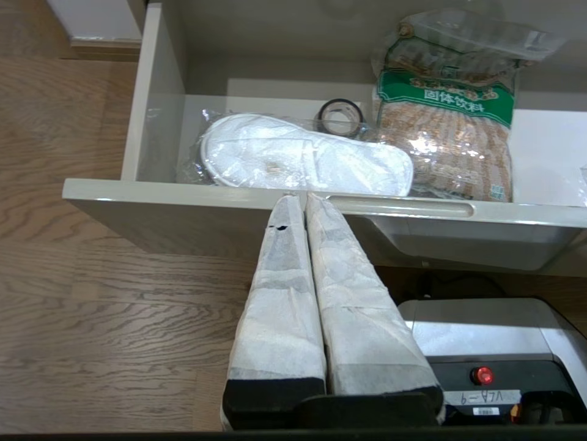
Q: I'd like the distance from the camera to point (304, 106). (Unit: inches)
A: 23.2in
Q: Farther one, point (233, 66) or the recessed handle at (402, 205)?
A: point (233, 66)
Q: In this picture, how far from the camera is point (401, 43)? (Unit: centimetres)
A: 52.3cm
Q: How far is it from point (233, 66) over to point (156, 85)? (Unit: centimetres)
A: 16.0cm
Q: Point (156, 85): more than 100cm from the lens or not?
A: no
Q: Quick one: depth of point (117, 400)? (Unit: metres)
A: 0.834m
